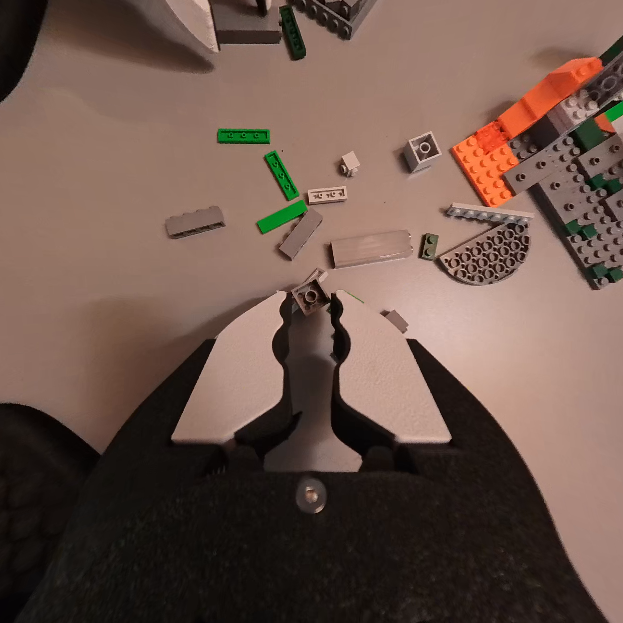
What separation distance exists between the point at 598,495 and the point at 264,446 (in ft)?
0.75

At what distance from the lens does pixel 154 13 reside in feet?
0.55

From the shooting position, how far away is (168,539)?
0.04m

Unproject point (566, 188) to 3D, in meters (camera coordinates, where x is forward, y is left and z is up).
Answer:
(0.167, -0.162, 0.078)

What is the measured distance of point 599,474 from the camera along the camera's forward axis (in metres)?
0.17

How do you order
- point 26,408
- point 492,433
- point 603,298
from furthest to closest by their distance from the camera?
1. point 603,298
2. point 26,408
3. point 492,433

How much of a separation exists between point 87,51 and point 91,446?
243 millimetres

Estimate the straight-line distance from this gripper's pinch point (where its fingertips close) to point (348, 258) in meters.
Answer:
0.04

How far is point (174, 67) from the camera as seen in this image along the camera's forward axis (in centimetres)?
16.6

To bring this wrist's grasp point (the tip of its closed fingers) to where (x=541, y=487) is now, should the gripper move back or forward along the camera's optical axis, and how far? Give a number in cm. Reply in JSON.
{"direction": "forward", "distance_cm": 2.1}

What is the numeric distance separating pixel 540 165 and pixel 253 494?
232 millimetres

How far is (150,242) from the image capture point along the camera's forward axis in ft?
0.53

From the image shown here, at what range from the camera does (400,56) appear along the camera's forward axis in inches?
6.81

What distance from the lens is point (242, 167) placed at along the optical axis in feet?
0.54

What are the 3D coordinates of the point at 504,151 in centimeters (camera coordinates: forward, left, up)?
(16.8, -12.4, 10.3)

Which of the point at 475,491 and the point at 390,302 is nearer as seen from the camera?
the point at 475,491

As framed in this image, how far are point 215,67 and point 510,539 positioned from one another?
25.0cm

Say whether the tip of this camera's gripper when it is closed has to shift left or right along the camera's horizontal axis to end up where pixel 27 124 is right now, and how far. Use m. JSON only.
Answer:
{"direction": "left", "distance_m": 0.174}

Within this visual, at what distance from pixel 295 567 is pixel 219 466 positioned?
0.096 ft

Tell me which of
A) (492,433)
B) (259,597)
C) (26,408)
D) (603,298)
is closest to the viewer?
(259,597)

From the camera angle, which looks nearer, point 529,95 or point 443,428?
point 443,428

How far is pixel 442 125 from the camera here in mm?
172

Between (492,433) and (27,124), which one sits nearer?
(492,433)

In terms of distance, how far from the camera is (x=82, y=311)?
15.7 centimetres

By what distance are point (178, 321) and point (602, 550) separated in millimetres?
301

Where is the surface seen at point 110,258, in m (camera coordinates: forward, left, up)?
(0.159, 0.123, 0.033)

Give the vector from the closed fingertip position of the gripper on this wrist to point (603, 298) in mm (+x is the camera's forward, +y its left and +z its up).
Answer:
(28, -192, 0)
